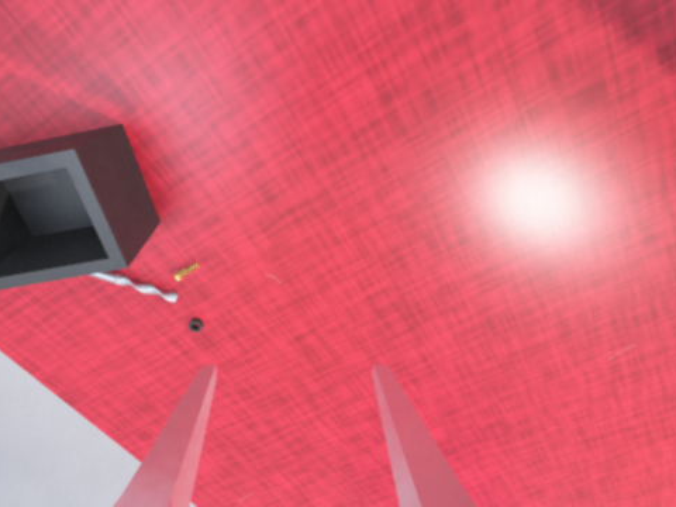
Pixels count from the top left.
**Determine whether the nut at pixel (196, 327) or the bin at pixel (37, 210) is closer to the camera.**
the bin

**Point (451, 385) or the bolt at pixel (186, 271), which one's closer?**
the bolt at pixel (186, 271)

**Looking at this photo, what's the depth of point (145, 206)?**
approximately 24.3 centimeters

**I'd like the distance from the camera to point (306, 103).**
approximately 23.5 centimeters

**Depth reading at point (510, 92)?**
approximately 24.4 centimeters

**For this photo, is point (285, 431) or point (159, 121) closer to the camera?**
point (159, 121)

